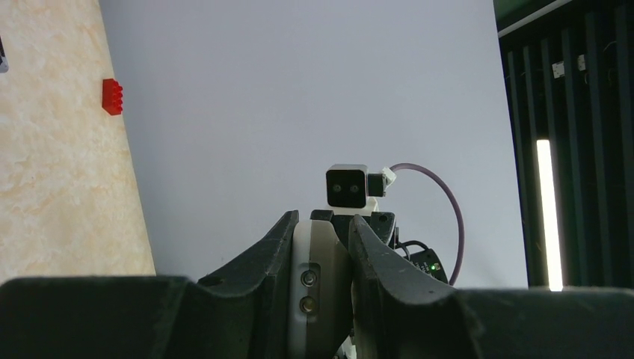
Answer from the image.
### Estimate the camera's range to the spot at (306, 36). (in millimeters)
780 millimeters.

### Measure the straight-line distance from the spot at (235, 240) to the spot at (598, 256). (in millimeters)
2167 millimeters.

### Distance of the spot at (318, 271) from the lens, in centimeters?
10.5 centimeters.

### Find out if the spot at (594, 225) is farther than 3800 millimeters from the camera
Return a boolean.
False

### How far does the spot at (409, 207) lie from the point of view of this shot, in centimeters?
83.8 centimeters.

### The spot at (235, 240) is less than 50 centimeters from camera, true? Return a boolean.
False

